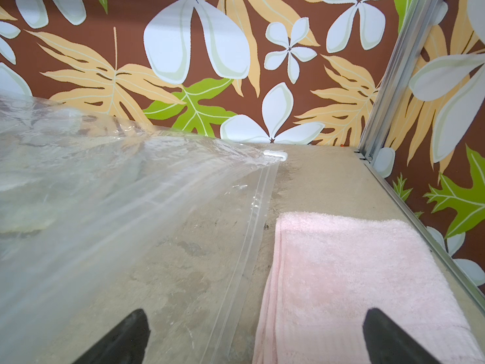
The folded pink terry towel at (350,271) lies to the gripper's right.
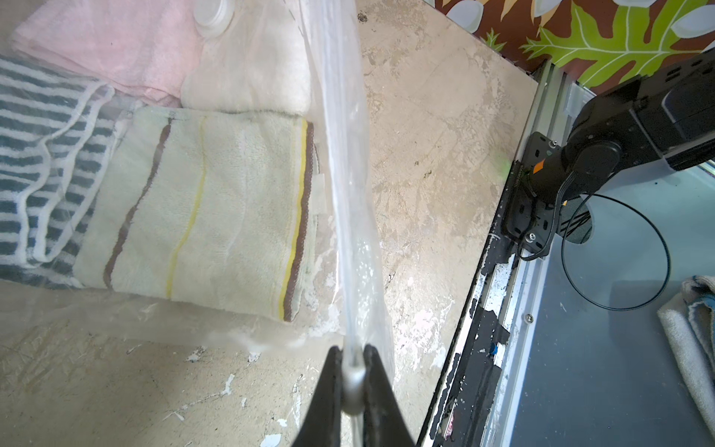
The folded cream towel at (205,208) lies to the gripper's left.
